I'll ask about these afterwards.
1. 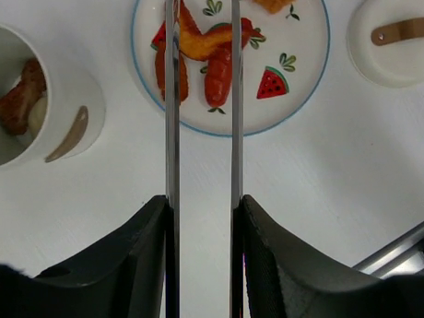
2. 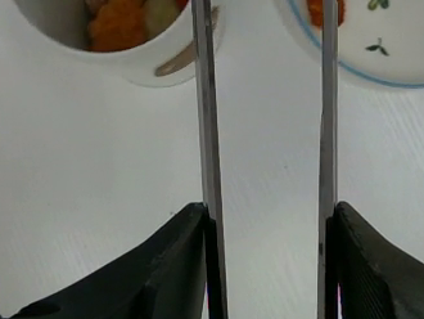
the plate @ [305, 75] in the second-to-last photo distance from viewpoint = 38.7 centimeters
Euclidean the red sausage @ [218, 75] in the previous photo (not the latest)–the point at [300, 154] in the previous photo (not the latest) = 12.8 centimeters
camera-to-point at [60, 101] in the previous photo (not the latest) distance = 25.7 centimeters
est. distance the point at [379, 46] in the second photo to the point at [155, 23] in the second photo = 17.3 centimeters
